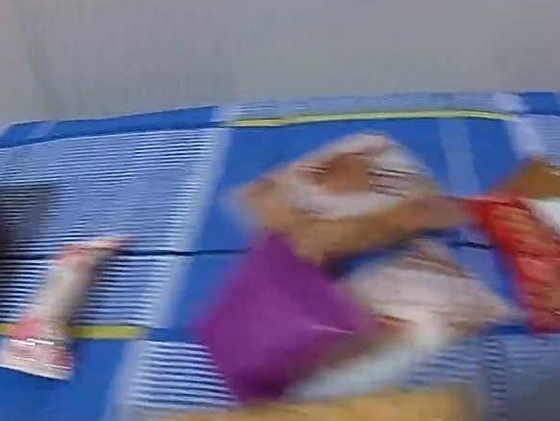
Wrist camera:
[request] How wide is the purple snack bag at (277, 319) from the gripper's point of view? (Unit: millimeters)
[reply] 45 mm
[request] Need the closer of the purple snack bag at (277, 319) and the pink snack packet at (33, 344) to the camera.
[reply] the purple snack bag
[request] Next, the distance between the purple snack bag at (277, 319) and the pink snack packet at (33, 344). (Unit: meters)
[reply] 0.108 m
